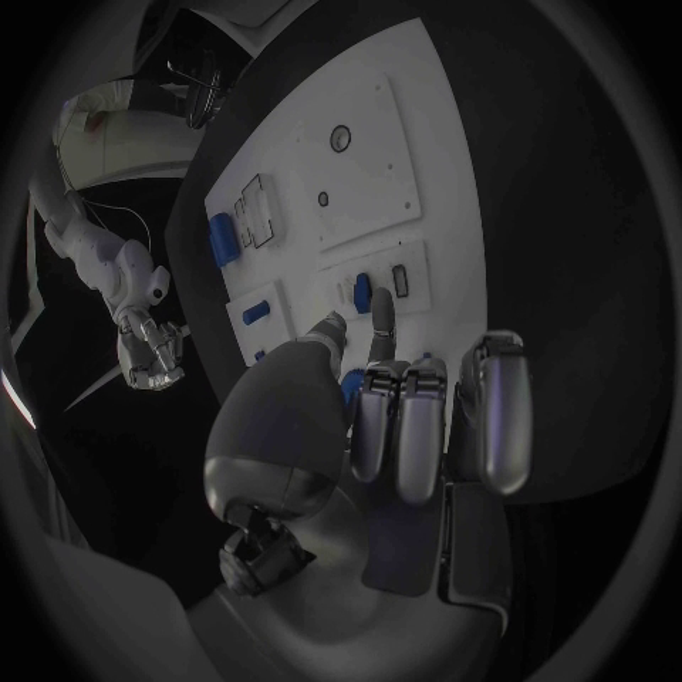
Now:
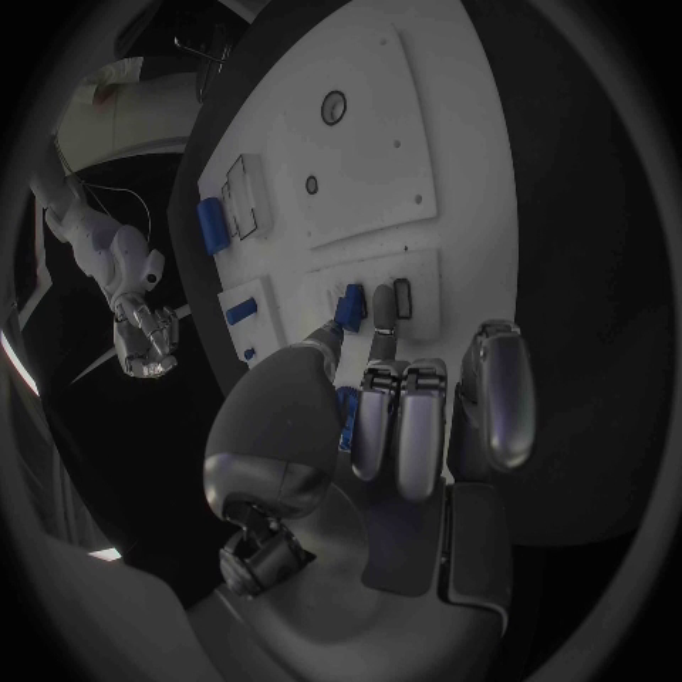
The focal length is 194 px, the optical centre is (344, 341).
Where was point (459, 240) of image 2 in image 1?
[439, 232]
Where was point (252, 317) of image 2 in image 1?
[265, 318]
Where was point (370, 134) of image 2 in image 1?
[369, 158]
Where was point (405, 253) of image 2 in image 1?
[400, 246]
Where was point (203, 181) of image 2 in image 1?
[212, 199]
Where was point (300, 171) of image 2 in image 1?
[313, 187]
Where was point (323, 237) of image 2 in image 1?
[333, 240]
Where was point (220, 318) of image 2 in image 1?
[228, 326]
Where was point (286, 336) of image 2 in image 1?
[296, 331]
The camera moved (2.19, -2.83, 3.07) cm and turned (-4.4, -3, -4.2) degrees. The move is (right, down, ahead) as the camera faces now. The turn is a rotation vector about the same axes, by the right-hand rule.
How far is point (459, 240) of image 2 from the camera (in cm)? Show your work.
Match in image 1: (439, 232)
Lens distortion: too large to triangulate
Depth ≈ 10.2 cm
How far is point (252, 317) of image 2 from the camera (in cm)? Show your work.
Match in image 1: (265, 318)
Lens distortion: too large to triangulate
Depth ≈ 23.6 cm
